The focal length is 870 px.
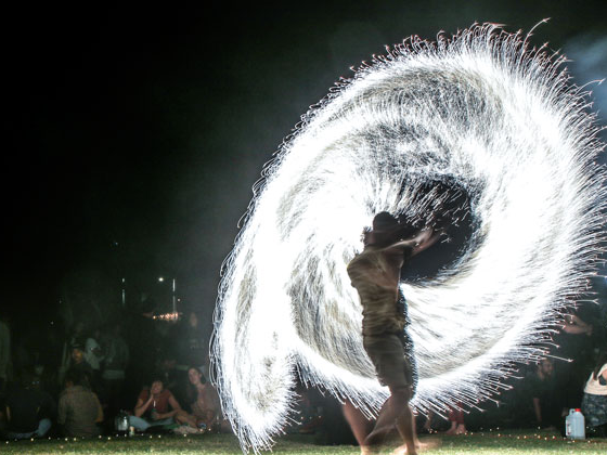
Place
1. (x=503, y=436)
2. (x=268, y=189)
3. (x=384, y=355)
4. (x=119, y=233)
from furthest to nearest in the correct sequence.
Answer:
(x=119, y=233) > (x=503, y=436) > (x=268, y=189) > (x=384, y=355)

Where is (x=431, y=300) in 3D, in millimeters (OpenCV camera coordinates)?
(1412, 804, 9555)

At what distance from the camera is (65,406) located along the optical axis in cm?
1137

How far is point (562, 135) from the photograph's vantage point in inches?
372

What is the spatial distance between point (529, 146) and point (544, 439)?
361 cm

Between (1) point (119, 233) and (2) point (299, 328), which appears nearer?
(2) point (299, 328)

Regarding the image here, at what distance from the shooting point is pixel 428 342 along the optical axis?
983 cm

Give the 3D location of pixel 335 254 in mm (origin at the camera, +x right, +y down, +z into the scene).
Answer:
(365, 303, 9916)

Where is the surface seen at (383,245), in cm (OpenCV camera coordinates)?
(69, 16, 755)

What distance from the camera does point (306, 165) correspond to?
9476mm

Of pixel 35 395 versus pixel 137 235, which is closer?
pixel 35 395

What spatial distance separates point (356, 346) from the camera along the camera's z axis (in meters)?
10.0

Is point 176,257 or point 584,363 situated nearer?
point 584,363

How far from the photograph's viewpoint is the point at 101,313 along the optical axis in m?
18.8

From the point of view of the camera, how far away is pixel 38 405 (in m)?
11.6

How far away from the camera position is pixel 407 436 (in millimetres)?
7736

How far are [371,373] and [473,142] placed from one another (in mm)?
2806

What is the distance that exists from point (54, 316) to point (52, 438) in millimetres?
8996

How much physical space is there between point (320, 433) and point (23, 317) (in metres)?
11.1

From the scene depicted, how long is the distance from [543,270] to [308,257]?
2554mm

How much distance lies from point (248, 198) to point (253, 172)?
26.7 inches

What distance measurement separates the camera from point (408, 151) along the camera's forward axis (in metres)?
9.81

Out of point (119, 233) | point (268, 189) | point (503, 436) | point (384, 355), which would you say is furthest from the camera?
point (119, 233)
